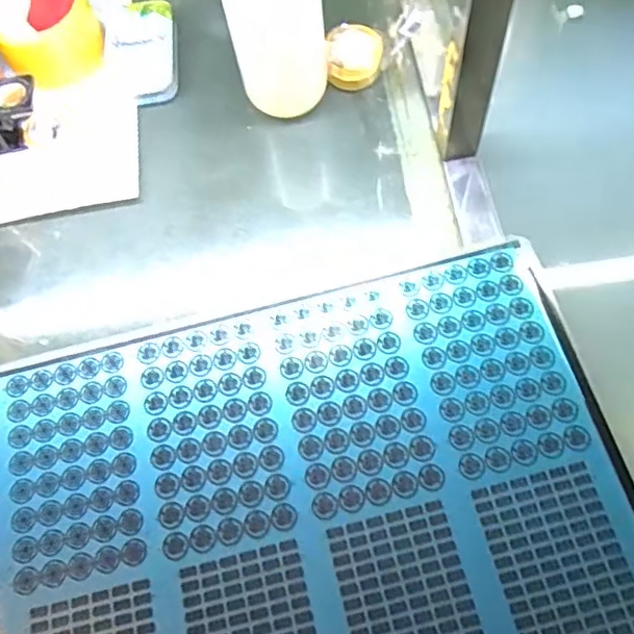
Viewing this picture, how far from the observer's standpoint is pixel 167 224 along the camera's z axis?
1.655ft

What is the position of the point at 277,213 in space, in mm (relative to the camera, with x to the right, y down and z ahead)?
(-33, -86, 512)

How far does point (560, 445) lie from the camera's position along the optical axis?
40.8 cm

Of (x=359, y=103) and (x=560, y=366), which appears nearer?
(x=560, y=366)

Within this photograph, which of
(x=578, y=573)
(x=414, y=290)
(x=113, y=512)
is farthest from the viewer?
(x=414, y=290)

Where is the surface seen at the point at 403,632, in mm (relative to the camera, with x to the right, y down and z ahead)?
(53, 193, 371)

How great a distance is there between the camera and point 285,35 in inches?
19.20

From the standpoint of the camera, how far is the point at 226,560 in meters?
0.396

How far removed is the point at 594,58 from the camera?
60.6 centimetres

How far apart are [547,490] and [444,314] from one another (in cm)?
14.0

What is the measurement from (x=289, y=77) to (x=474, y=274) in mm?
229

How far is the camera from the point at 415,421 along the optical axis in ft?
1.387

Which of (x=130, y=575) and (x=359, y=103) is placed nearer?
(x=130, y=575)

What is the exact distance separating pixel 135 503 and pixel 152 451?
36mm

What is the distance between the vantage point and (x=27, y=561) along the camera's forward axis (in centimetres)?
40.7

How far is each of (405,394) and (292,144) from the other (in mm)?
250

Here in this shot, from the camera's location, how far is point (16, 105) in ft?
1.680

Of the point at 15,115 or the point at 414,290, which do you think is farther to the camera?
the point at 15,115

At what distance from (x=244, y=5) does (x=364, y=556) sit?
0.406m

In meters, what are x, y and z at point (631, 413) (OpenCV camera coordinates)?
(0.291, 0.090, 0.561)

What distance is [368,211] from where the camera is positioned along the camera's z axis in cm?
50.5

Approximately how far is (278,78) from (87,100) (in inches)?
7.22

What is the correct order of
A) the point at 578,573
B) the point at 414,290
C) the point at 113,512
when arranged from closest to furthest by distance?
the point at 578,573 → the point at 113,512 → the point at 414,290
